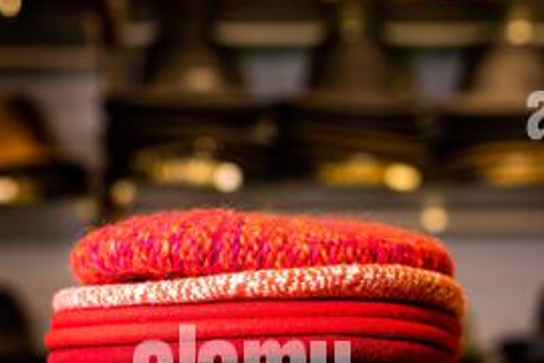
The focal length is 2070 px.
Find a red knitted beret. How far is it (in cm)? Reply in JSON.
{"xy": [242, 247], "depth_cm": 133.7}
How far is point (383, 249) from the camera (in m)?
1.359
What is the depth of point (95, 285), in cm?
140.4
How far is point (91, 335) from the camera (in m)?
1.384
